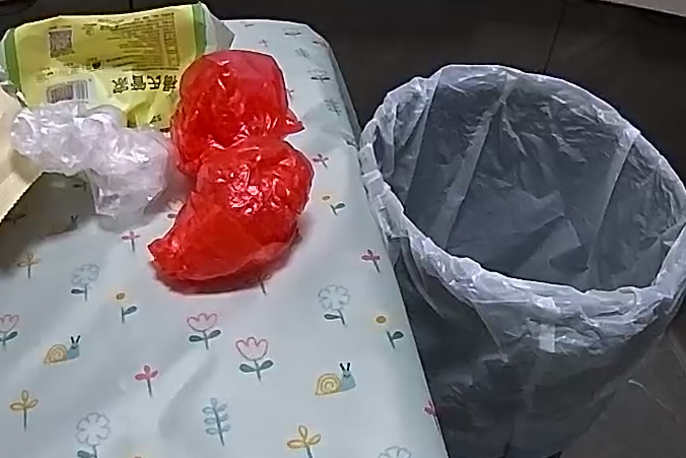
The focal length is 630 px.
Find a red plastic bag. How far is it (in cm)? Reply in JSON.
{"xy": [250, 194], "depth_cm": 30.0}
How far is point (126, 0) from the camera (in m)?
0.567
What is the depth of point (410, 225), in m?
0.361
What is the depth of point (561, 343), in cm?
34.7
